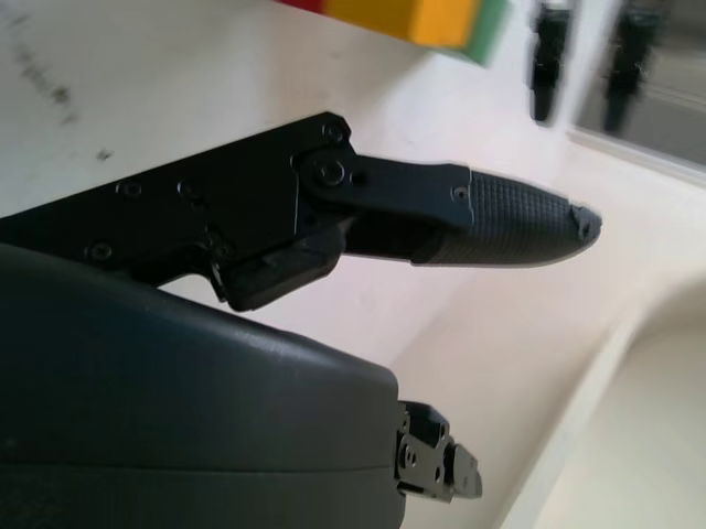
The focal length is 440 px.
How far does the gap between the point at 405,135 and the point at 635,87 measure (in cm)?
17.3

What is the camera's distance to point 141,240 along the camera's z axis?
0.247 feet

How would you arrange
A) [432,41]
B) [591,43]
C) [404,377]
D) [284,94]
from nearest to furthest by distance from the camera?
[432,41]
[284,94]
[591,43]
[404,377]

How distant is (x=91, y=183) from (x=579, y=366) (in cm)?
86.8

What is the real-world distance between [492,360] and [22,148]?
0.773m

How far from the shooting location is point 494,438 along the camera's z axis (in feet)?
2.427

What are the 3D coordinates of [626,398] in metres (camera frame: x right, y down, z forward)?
(0.536, 0.271, 0.873)

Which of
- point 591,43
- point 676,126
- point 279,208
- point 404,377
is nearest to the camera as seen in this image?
point 279,208

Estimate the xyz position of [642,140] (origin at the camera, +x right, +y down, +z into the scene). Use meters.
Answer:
(0.844, -0.376, 1.293)

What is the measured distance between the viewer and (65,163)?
18.9 centimetres

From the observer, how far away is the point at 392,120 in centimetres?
35.3

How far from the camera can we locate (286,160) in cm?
8.9

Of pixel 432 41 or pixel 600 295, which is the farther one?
pixel 600 295

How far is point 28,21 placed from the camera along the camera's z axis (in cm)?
15.6

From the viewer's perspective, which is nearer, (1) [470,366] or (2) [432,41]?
(2) [432,41]

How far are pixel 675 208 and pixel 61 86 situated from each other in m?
1.211

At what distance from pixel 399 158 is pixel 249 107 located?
17.6 centimetres

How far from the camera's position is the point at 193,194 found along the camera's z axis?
0.080 metres

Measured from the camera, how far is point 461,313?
2.761 feet

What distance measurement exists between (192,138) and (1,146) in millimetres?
82

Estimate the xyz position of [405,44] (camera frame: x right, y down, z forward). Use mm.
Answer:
(32, -162, 316)

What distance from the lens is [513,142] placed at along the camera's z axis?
1.953 feet

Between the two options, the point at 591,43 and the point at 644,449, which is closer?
the point at 591,43
